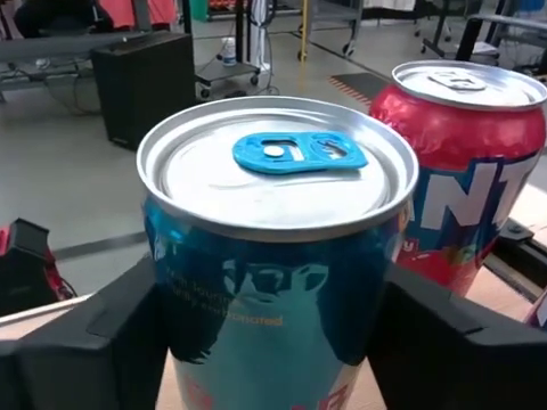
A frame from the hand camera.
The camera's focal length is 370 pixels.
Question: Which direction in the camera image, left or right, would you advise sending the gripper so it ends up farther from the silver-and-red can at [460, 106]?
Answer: Left

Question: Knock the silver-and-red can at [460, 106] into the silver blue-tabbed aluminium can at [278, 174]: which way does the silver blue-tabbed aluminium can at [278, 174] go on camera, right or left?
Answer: Left

